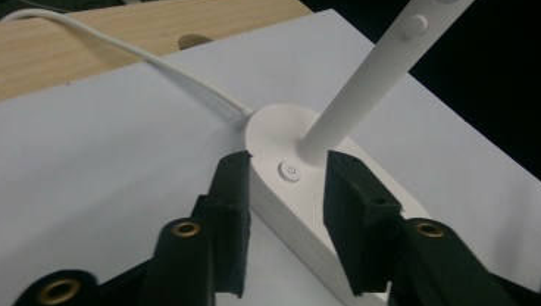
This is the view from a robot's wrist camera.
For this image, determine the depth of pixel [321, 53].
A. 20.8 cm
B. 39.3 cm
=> B.
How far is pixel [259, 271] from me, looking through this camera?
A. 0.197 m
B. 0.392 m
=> A.
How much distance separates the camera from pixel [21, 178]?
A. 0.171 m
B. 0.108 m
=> A.
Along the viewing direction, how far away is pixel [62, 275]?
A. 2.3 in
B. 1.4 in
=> A.
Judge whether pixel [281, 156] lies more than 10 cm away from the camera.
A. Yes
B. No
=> A.
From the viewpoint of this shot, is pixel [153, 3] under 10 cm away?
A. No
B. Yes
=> A.
